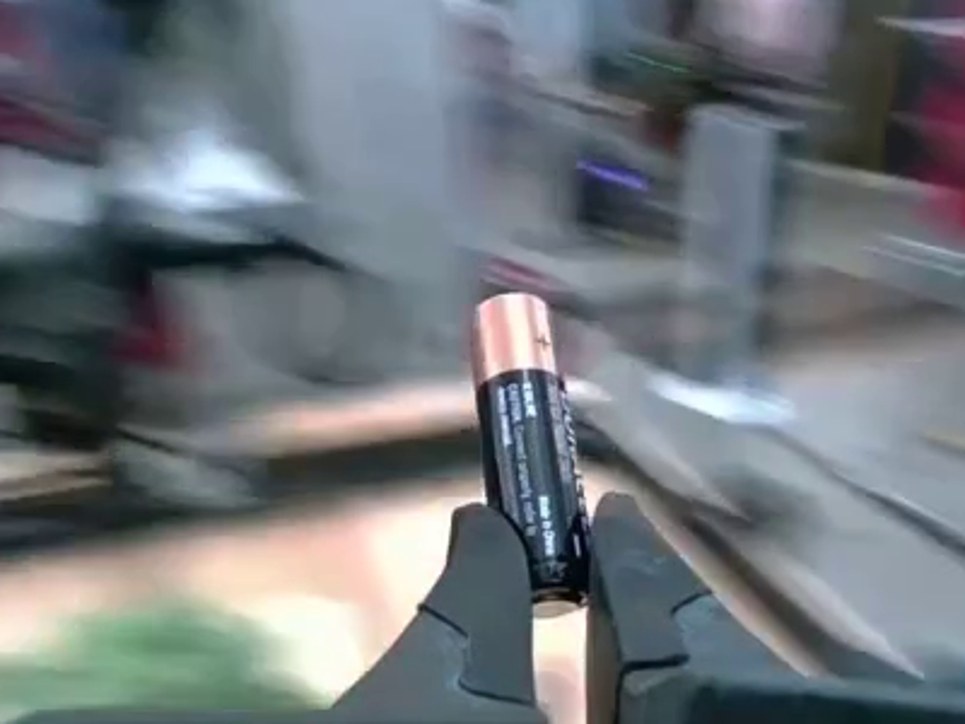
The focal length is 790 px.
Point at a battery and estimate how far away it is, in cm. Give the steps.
Pixel: (531, 474)
Edge pixels: (483, 461), (576, 448)
Span in the image = √((576 - 483)² + (461 - 448)²) = 94 px
Actual span ≈ 1.3 cm
Depth = focal length · actual span / span in the image = 790 · 1.3 / 94 = 10.9 cm
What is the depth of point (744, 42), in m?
3.820
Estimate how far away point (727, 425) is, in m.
2.549
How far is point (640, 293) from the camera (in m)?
3.802
